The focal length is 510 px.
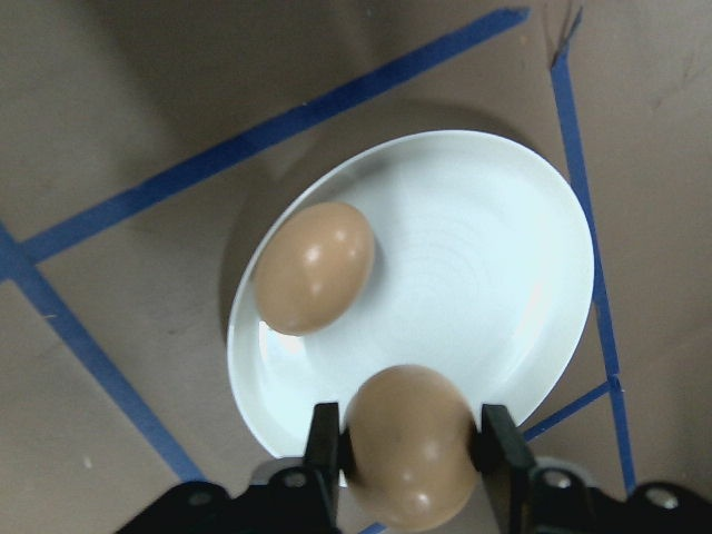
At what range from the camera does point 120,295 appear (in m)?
0.207

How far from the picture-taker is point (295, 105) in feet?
0.664

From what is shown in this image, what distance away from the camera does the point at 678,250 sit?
0.992 ft

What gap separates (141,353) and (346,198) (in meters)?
0.109

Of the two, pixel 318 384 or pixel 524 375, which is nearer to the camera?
pixel 318 384

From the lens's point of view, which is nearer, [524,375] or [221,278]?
[221,278]

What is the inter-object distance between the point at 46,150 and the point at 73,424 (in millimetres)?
117

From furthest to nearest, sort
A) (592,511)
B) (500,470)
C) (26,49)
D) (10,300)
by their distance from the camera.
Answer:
(10,300) > (26,49) > (500,470) > (592,511)

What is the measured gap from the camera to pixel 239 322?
21.5 cm

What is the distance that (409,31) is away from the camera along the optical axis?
206mm

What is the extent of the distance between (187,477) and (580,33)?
0.277 metres

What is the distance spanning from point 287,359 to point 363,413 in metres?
0.096

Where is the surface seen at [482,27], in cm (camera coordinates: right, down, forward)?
(5.1, -10.0, 21.5)

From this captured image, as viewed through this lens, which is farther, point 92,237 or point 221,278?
point 221,278

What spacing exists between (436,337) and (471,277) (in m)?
0.035

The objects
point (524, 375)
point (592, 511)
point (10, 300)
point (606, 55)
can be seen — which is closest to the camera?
point (592, 511)

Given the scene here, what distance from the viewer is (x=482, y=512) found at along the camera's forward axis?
1.095ft

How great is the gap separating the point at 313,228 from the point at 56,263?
0.099 m

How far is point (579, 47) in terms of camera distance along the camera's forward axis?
23.3cm

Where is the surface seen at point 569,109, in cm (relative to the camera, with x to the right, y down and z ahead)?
(9.8, -7.5, 24.3)

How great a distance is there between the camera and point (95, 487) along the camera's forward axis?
9.27 inches

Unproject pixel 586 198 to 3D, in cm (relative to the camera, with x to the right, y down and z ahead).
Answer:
(11.7, -3.6, 26.6)

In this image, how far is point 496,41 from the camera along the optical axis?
219mm
